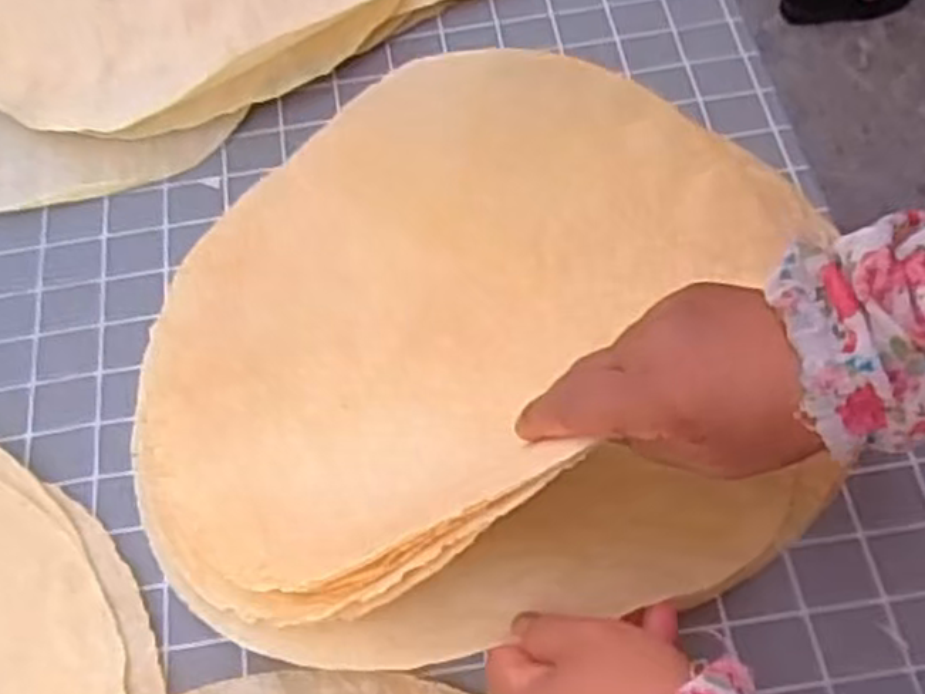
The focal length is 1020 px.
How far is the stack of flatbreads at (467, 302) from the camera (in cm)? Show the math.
Endpoints: (137, 472), (846, 472)
Real size ≈ 37.2 cm
Apparent size = 846 − 137 = 709 px
Distance = focal length × real size ÷ apparent size = 1020 × 37.2 ÷ 709 = 53.5 cm
